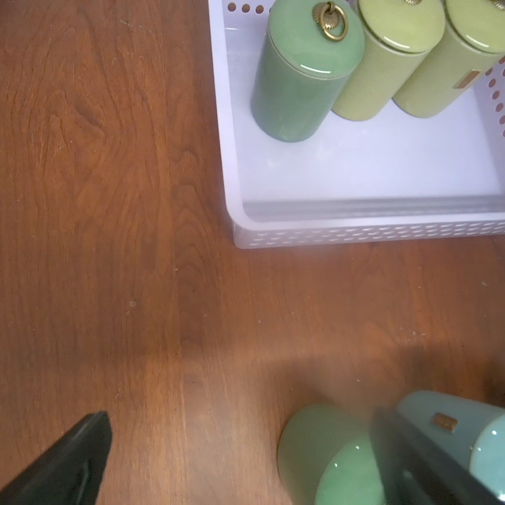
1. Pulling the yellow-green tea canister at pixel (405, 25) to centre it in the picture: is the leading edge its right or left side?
left
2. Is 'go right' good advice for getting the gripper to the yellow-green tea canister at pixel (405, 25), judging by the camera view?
yes
